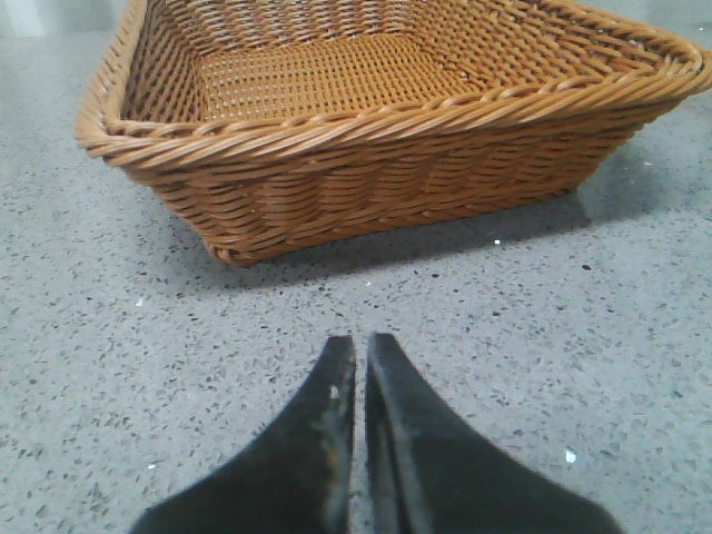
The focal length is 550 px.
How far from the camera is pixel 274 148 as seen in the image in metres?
0.168

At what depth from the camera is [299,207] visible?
20.4 centimetres

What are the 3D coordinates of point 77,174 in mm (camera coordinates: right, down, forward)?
(-150, -38, 298)

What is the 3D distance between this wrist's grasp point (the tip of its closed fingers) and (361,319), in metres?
0.078

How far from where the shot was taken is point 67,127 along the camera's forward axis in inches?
13.97

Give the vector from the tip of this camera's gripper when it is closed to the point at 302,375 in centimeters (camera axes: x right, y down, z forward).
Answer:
(-1.7, 0.9, 5.8)

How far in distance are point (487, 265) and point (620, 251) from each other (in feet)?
0.178

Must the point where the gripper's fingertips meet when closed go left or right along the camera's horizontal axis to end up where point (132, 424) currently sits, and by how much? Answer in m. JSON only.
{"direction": "left", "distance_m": 0.065}

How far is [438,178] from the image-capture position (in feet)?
0.703

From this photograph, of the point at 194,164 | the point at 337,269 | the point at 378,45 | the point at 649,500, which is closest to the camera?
the point at 649,500

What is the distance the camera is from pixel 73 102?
1.287 feet

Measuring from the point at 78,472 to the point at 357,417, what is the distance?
89 mm

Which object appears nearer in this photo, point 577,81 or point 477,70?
point 577,81

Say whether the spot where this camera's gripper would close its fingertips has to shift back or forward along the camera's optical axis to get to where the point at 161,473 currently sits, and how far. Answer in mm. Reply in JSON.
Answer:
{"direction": "forward", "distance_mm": 32}

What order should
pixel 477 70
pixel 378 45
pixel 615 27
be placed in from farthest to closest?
pixel 378 45 > pixel 477 70 > pixel 615 27

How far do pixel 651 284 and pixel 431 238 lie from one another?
0.084 m

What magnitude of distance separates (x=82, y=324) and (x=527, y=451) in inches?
6.10

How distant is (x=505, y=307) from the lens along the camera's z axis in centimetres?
19.7

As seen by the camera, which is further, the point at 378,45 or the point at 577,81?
the point at 378,45

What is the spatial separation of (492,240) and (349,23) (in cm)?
29.5

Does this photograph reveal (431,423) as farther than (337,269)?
No

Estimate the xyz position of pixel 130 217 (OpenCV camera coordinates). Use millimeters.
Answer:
(-106, -13, 258)

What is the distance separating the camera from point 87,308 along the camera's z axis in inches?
8.08

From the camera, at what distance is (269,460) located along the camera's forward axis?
0.218ft

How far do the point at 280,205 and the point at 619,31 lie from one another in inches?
6.94

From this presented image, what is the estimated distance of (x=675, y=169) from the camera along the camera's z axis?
277 mm

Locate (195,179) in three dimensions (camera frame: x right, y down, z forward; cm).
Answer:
(-5.2, -2.1, 17.7)
